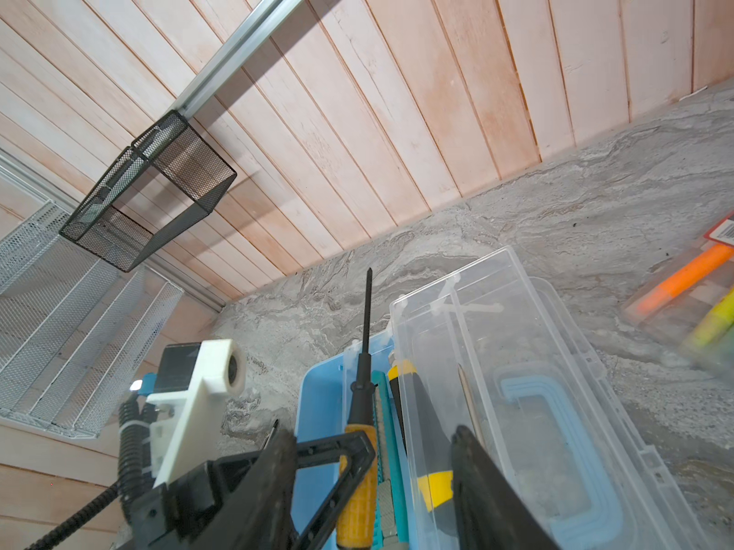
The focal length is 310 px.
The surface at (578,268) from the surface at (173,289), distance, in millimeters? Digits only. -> 838
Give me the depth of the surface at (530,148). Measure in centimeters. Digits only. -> 50.1
